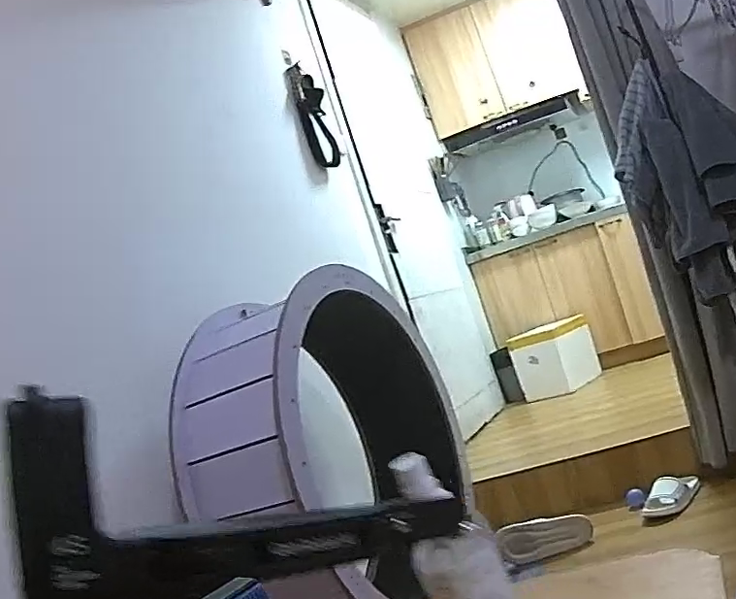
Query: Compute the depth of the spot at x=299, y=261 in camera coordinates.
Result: 2.26 m
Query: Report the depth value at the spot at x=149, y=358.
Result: 1.54 m
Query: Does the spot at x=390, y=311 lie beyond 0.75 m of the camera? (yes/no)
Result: Yes
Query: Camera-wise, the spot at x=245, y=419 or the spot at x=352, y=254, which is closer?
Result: The spot at x=245, y=419
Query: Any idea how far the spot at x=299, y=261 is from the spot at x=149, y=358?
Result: 0.80 m
